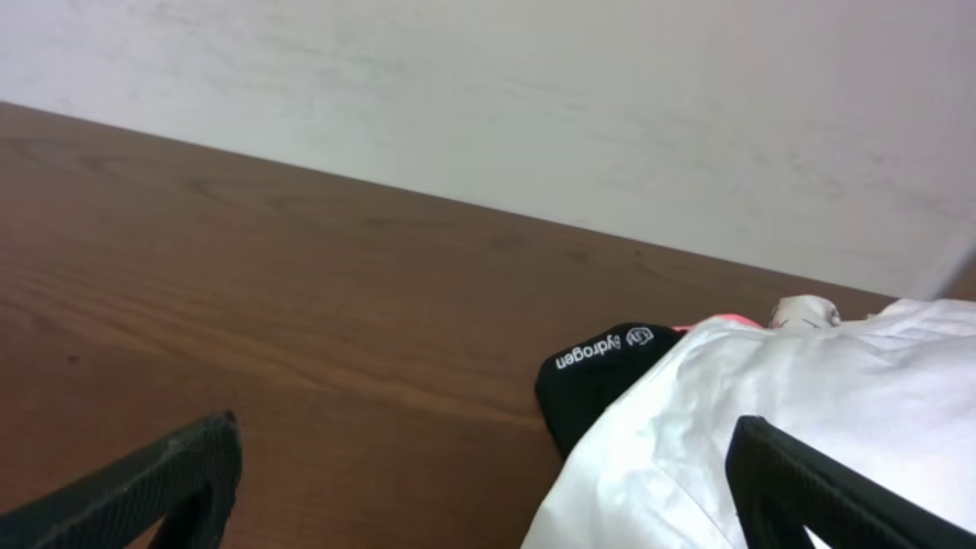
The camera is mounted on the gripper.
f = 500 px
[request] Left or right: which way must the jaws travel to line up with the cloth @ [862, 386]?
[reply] Right.
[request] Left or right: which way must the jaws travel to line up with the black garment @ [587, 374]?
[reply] Right.
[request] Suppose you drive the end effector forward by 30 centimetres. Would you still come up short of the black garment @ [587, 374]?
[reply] No.
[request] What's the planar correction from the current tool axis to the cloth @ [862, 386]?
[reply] Right: 7.4 inches, down: 3.2 inches.
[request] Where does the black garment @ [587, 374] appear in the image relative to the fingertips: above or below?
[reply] Above.
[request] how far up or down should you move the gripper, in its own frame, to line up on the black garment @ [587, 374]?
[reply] Down: 5.0 inches.
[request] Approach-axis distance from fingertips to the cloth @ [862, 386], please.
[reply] 5.1 inches.
